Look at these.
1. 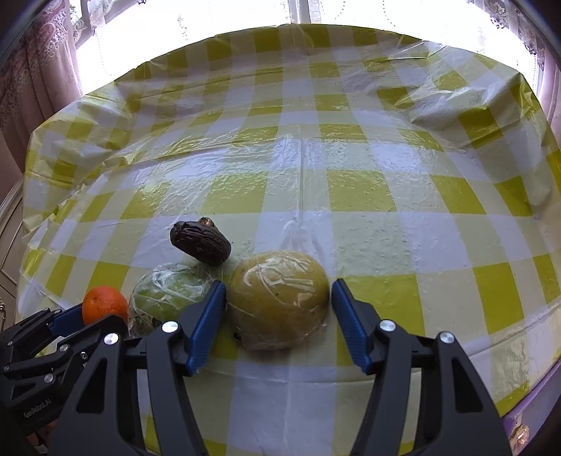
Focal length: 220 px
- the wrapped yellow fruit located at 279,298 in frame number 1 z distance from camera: 10.0 centimeters.
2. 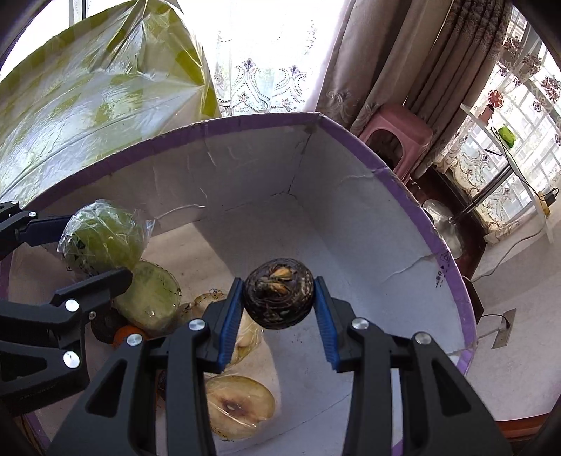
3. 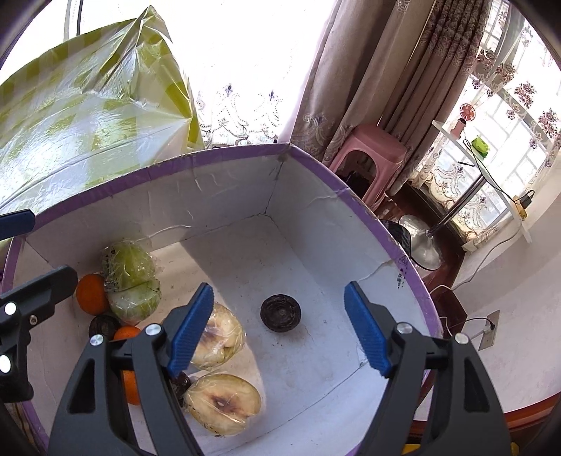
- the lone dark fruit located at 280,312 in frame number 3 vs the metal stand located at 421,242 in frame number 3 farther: The metal stand.
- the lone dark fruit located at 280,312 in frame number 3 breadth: 4.0 centimeters.
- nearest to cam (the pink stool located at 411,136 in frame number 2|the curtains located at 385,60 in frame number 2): The curtains.
